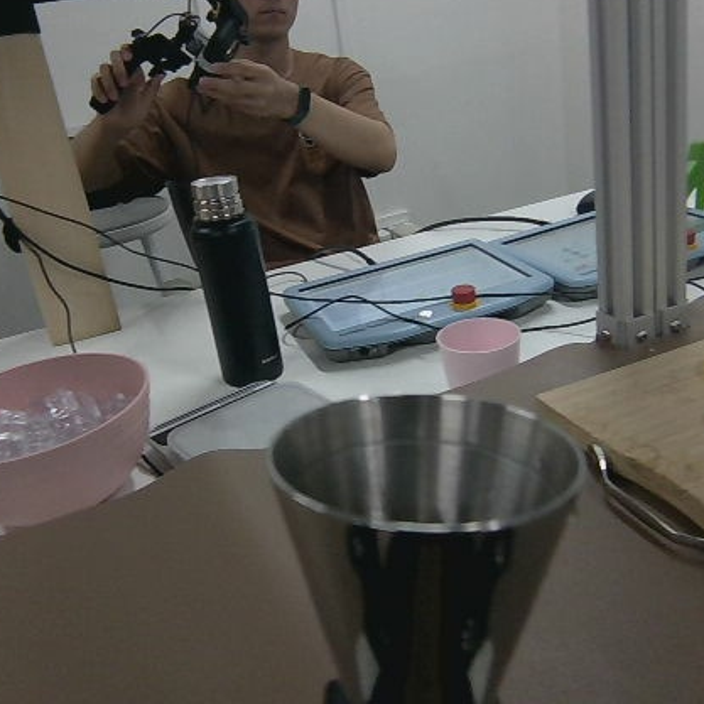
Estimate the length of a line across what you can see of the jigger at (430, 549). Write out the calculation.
True span ≈ 5.2 cm
Endpoints: (296, 549), (552, 549)
Apparent span = 552 − 296 = 256 px
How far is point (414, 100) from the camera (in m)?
2.606
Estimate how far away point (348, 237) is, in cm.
158.2
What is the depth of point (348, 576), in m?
0.152
